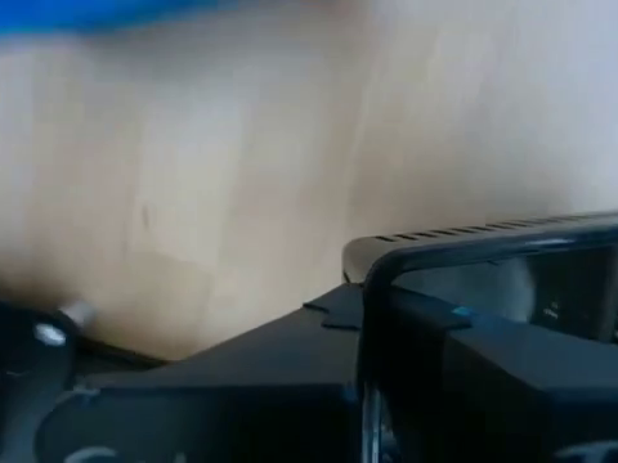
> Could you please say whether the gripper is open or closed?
It's hard to tell from this view.
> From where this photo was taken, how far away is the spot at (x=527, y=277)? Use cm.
17.3 cm
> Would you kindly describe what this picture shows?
It is a slightly blurry close-up of black gripper parts beside a dark object with a rounded frame and a row of slots, over a pale wood-like surface, with something bright blue at the top left.
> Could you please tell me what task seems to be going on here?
The gripper seems to be working at a dark, box-like object with a slotted edge, though the exact task isn't clear.
